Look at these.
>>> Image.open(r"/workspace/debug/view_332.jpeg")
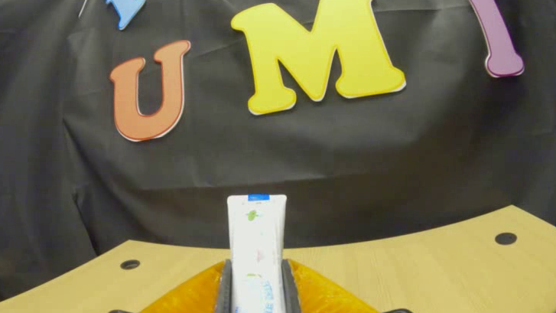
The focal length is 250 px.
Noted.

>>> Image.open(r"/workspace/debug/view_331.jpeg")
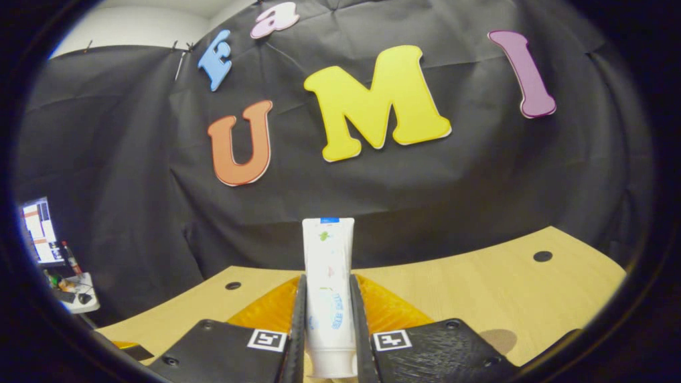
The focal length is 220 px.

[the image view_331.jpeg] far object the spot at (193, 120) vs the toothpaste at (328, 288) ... The spot at (193, 120).
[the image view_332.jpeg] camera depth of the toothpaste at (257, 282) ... 0.105 m.
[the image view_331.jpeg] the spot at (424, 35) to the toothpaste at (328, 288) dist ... 0.717 m.
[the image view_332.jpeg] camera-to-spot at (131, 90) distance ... 0.656 m.
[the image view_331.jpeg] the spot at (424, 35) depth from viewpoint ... 0.435 m.
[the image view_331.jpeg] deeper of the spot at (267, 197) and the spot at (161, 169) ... The spot at (161, 169).
